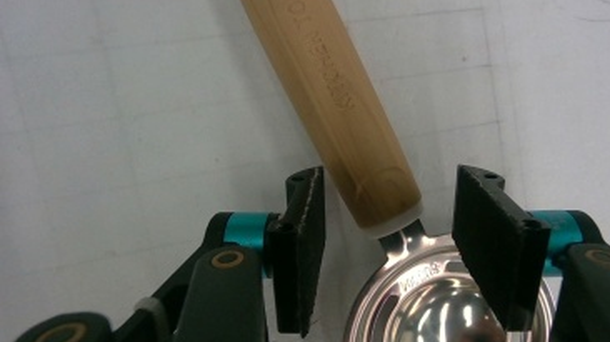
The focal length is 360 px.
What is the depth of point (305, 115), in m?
0.098
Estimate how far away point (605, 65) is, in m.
0.135
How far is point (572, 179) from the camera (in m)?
0.136
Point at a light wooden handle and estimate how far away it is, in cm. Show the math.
Position in the image: (300, 29)
Edges: (299, 114), (369, 79)
Span in pixels = sqrt((369 - 299)^2 + (114 - 79)^2) = 78 px
Real span ≈ 2.2 cm
Distance from the camera = focal length * real span / span in pixels = 360 * 2.2 / 78 = 10.2 cm
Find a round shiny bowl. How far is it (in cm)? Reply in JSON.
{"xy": [425, 334], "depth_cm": 9.9}
